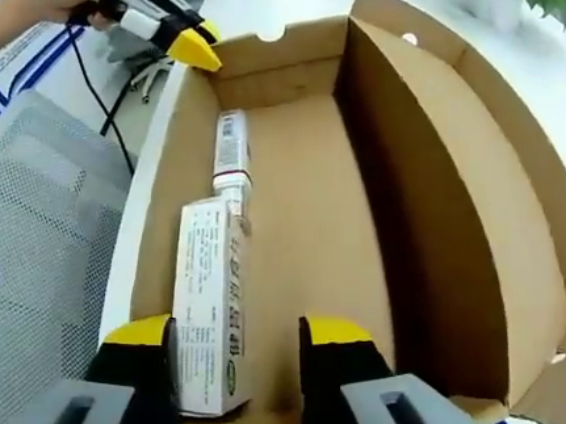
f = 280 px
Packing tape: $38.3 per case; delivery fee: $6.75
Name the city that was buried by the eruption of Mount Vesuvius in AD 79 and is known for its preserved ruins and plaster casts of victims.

The city was Pompeii.

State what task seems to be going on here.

Someone seems to be using grippers to pack items into a box or take them out of it.

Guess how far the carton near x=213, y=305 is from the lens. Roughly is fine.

125 mm

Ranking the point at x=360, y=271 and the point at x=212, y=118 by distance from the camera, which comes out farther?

the point at x=212, y=118

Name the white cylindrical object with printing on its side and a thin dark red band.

A small bottle or tube

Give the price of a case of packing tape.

A case of packing tape costs $38.3.

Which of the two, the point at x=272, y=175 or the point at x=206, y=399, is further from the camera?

the point at x=272, y=175

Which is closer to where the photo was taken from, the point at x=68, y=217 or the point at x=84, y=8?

the point at x=84, y=8

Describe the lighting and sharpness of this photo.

The photo is brightly lit, with washed-out areas near the top and a slightly soft focus.

